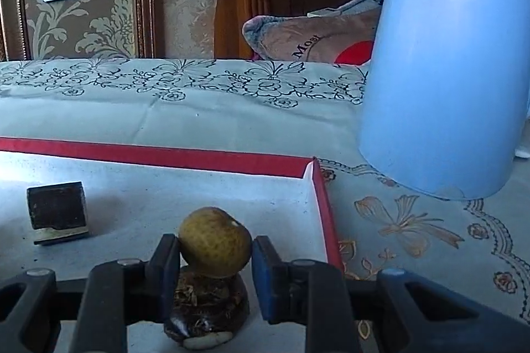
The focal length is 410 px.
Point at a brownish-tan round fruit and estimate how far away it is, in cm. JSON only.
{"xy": [216, 243], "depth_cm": 13.9}
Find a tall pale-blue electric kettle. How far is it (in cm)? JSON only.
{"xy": [450, 96], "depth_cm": 26.4}
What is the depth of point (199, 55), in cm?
124.5
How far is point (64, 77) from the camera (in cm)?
51.8
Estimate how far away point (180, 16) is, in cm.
115.0
